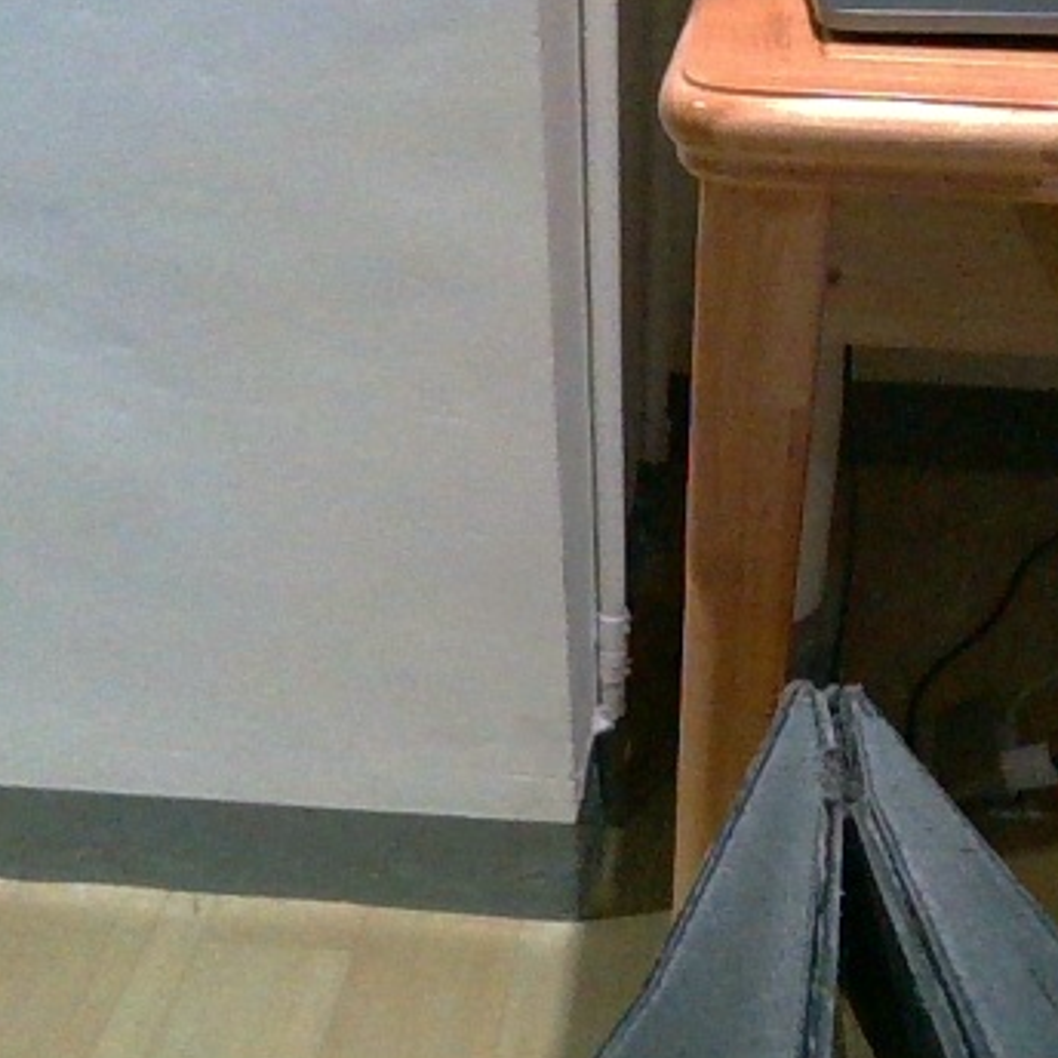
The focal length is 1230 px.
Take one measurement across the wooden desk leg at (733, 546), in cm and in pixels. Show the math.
Real span ≈ 3.7 cm
Edge pixels: (687, 544), (798, 551)
Span in pixels = √((798 - 687)² + (551 - 544)²) = 111 px
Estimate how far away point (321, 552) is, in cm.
79.3
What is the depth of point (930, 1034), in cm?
6.9
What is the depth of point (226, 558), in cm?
79.8
